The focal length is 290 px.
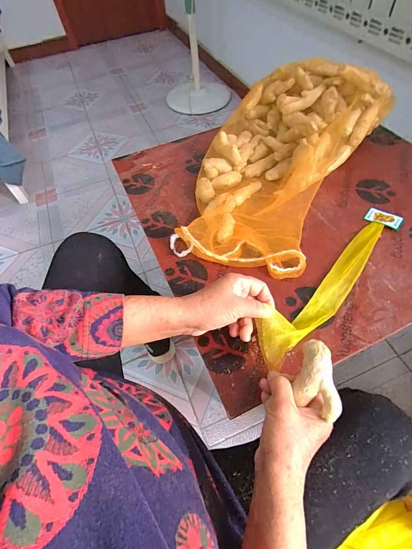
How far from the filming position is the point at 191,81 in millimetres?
1998

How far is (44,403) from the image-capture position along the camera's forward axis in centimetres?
17.5

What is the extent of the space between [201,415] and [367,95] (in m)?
0.838

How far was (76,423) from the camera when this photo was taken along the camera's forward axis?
0.590 feet

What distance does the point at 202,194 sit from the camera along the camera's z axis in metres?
0.564

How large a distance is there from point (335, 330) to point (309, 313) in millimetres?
42

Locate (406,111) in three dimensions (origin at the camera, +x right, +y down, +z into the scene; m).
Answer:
(0.704, -0.574, 1.015)

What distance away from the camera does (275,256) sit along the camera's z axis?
46.0cm

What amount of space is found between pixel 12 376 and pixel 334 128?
2.153 ft

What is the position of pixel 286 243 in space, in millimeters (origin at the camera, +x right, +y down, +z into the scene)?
(137, -52, 490)

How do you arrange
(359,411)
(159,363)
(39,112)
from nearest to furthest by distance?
(359,411), (159,363), (39,112)

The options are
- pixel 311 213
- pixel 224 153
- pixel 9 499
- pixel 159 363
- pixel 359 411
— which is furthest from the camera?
pixel 159 363

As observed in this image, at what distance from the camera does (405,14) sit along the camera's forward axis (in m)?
0.808

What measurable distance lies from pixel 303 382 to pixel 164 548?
214 mm

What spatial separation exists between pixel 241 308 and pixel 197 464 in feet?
0.666

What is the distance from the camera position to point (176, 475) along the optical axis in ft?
0.717

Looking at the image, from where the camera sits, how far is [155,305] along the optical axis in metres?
0.332

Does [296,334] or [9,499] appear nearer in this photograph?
[9,499]

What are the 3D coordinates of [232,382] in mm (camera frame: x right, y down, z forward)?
(34, 141, 378)

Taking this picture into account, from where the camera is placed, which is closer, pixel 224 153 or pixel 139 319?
pixel 139 319

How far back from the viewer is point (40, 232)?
123.9 cm

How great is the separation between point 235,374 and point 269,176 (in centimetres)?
40.6

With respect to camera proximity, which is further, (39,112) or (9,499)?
(39,112)
